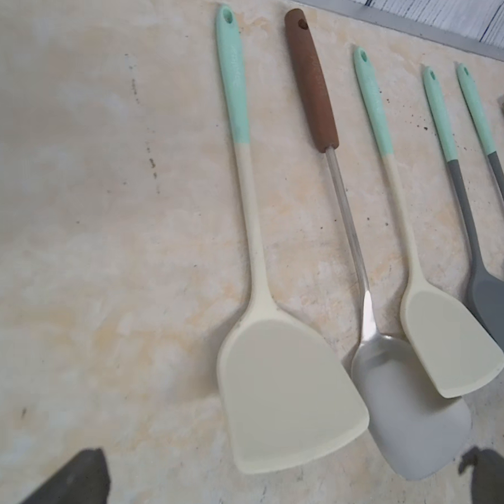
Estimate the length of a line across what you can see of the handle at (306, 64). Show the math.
True span ~ 12.4 cm
Edge pixels: (292, 9), (328, 149)
Span in pixels = sqrt((328 - 292)**2 + (149 - 9)**2) = 145 px
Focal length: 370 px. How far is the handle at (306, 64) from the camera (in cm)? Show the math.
Distance from the camera = focal length * true span / span in pixels = 370 * 12.4 / 145 = 31.6 cm
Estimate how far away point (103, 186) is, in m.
0.231
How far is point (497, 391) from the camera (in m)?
0.385
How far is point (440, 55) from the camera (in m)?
0.468
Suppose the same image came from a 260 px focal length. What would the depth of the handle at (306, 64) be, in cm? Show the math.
Distance from the camera = focal length * true span / span in pixels = 260 * 12.4 / 145 = 22.2 cm
